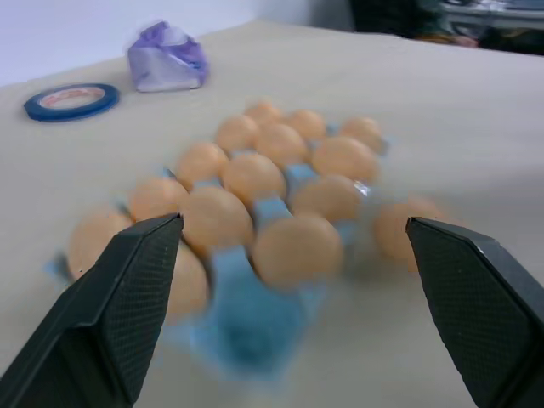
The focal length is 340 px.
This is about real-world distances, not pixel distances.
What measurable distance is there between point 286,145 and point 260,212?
0.238 ft

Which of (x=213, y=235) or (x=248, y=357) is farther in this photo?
(x=213, y=235)

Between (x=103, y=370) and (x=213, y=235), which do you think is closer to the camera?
(x=103, y=370)

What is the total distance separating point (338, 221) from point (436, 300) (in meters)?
0.118

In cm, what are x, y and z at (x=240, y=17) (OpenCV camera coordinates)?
(-7.3, -45.4, 80.2)

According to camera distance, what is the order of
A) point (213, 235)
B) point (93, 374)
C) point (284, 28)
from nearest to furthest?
point (93, 374) < point (213, 235) < point (284, 28)

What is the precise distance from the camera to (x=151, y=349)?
7.6 centimetres

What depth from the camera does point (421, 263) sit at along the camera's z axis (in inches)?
3.80

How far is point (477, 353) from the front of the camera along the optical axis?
6.9cm

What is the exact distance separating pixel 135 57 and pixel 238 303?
1.320 ft

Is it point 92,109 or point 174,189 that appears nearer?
point 174,189

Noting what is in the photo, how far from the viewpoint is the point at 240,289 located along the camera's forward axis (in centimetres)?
16.3

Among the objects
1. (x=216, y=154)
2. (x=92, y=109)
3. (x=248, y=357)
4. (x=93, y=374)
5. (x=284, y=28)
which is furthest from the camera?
(x=284, y=28)

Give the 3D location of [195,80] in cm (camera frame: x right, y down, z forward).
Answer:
(-10.7, -17.8, 47.5)

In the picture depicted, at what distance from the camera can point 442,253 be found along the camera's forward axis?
0.084 meters

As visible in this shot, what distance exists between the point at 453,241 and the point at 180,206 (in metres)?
0.146

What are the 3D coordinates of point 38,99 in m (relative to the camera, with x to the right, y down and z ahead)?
(-0.309, -0.142, 0.441)

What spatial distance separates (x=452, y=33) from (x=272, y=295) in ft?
3.837

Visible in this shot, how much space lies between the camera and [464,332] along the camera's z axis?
2.87 inches

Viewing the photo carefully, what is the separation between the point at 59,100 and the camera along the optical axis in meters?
0.449

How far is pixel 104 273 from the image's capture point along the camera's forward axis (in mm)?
65

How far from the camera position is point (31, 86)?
0.500m

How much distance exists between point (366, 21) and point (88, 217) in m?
0.937
